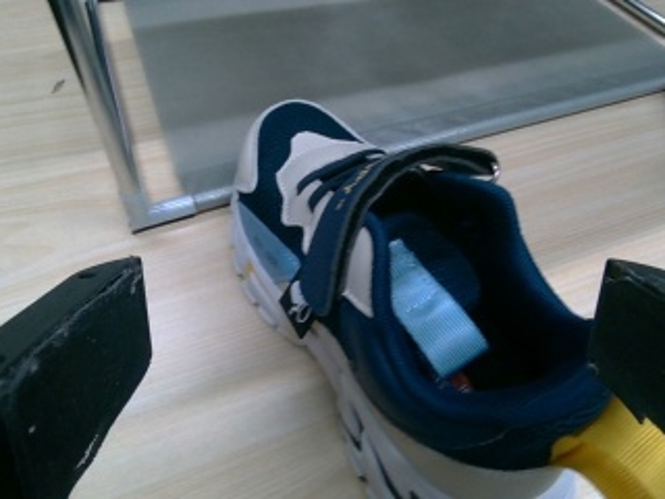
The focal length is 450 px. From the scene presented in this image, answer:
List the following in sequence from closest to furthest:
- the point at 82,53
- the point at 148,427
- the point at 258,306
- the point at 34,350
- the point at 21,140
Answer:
the point at 34,350 → the point at 82,53 → the point at 148,427 → the point at 258,306 → the point at 21,140

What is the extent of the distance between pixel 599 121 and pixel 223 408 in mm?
325

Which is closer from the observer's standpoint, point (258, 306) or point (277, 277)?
point (277, 277)

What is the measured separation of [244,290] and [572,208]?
0.677ft

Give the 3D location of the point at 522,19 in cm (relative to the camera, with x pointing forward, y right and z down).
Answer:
(40.6, 17.1, -20.7)

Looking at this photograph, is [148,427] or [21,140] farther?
[21,140]

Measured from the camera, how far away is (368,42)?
36.5cm

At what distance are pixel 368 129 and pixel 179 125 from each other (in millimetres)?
124

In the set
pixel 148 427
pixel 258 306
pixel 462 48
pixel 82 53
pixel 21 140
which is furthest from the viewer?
pixel 462 48

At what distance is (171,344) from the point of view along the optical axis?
0.692 feet

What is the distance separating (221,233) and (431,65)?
22.0 cm

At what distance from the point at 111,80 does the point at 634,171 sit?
32.0 centimetres

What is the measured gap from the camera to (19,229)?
0.240m

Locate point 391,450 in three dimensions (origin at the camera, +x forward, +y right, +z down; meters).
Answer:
(0.154, 0.020, 0.069)

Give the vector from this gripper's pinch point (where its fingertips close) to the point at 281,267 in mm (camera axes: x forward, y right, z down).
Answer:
(82, -31, 0)

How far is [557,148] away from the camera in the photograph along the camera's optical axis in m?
0.313

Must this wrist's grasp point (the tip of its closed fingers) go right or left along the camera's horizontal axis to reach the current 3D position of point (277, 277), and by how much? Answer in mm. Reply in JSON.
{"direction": "left", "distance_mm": 33}

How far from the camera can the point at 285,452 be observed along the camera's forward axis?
188mm

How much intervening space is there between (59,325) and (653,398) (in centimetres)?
9.5

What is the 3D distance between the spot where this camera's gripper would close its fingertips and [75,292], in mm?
64

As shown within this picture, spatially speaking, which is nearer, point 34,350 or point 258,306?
point 34,350

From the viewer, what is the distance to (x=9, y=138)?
0.279 m

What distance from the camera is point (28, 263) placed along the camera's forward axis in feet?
0.752

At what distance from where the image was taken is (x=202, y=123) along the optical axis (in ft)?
0.962

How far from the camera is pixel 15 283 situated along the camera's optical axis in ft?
0.729

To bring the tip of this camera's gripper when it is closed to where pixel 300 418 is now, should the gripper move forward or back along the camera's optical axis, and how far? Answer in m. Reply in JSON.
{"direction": "forward", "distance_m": 0.083}

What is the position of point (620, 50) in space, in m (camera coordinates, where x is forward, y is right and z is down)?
(0.385, 0.246, -0.170)
